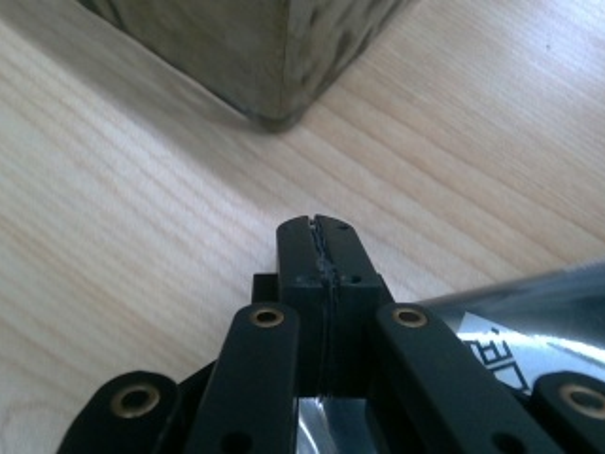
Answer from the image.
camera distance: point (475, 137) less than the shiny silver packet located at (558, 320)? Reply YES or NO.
NO
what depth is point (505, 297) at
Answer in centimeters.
From the lens, point (505, 297) is about 10.7 centimeters away.
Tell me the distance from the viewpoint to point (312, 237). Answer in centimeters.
In this image, the depth of point (312, 237) is roughly 9.3 centimeters.
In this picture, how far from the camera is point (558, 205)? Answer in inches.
From where the picture was taken, point (558, 205) is about 5.1 inches away.
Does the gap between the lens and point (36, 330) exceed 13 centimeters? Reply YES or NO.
NO
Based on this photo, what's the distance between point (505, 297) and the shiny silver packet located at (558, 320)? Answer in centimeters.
The distance from point (505, 297) to the shiny silver packet located at (558, 320) is 1.2 centimeters.
